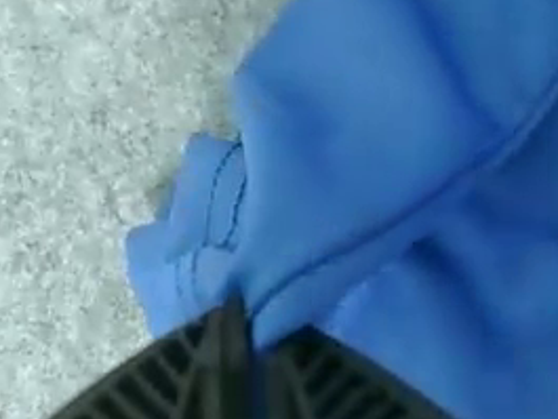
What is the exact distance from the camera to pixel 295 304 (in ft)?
0.43

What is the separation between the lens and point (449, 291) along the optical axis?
0.536 feet

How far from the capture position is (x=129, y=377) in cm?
11.4

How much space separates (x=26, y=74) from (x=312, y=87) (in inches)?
3.02

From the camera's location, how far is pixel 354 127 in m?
0.14

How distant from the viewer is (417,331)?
16.3 cm

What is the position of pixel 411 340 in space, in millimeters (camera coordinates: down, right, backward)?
(22, 23, -163)

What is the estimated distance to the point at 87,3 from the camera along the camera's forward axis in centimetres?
19.3

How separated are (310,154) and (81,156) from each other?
0.07m

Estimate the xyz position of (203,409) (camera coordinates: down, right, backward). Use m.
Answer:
(0.025, -0.009, -0.119)

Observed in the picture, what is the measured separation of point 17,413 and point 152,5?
90 mm

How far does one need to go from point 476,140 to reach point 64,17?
9.3 centimetres

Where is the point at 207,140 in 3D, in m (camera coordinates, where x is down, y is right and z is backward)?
(-0.013, -0.014, -0.183)

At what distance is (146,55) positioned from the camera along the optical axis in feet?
0.63

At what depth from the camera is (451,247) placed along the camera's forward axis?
0.16 m

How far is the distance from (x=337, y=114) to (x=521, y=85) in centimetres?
3.0

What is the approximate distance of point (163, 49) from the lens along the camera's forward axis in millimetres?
191
